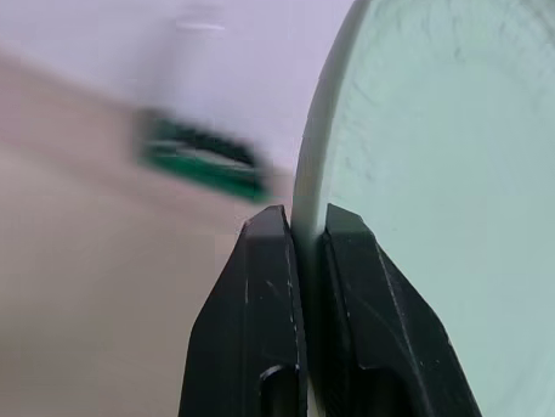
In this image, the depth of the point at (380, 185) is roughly 12 centimetres.
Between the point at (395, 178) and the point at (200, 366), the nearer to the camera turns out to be the point at (200, 366).
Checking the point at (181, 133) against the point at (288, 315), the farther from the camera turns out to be the point at (181, 133).
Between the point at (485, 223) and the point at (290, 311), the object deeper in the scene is the point at (485, 223).
